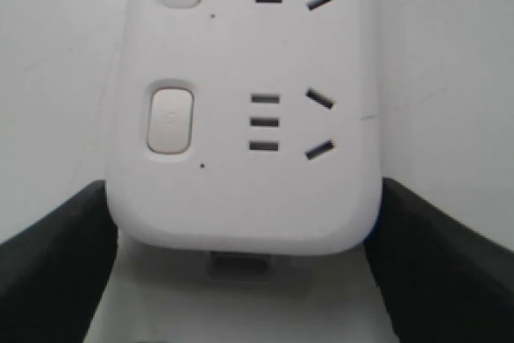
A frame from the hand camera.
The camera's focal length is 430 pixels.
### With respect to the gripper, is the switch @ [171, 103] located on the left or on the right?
left

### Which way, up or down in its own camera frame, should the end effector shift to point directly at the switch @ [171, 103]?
up

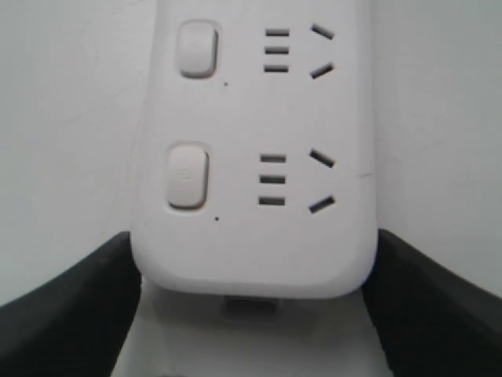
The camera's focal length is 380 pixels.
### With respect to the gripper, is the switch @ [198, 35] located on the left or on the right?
left

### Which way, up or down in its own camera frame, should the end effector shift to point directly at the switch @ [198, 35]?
up

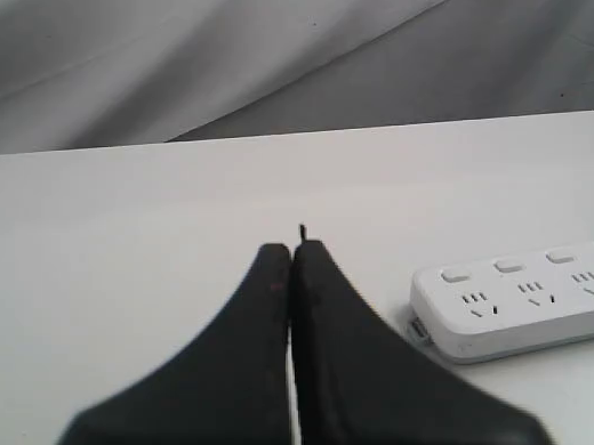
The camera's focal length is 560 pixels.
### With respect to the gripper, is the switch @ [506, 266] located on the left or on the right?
right

